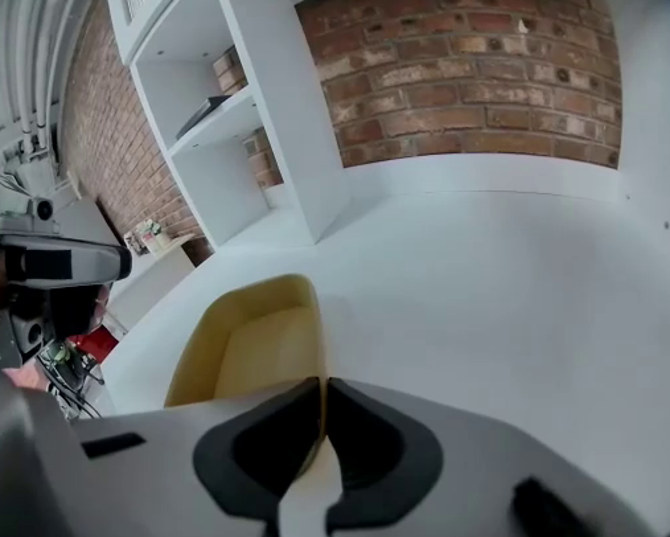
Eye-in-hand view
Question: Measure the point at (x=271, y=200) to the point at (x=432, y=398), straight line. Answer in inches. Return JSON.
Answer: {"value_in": 24.2}

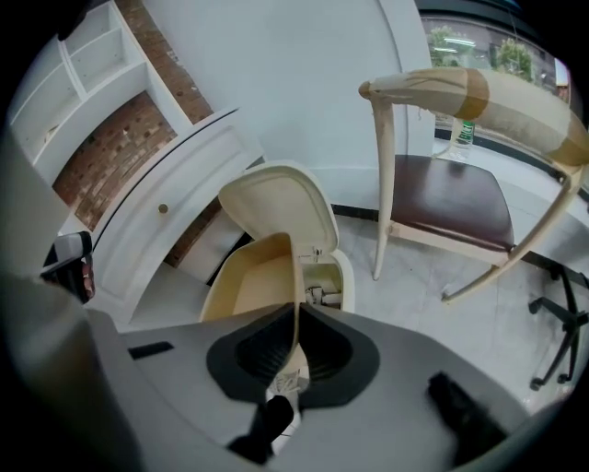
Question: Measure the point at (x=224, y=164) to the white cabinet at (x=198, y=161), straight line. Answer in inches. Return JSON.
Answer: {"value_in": 2.5}

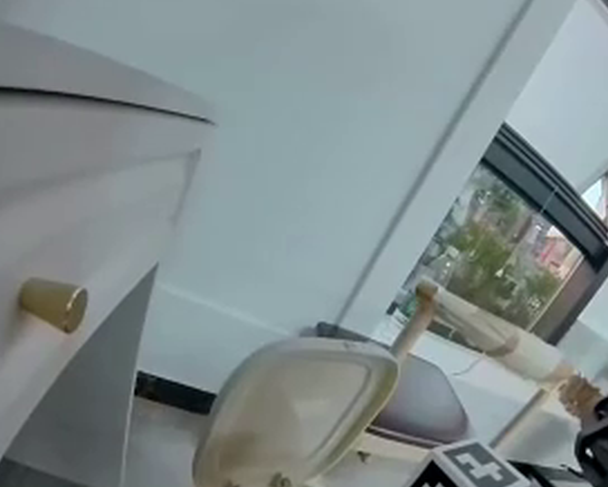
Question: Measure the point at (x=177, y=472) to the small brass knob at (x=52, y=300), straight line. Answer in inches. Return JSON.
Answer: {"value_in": 29.7}

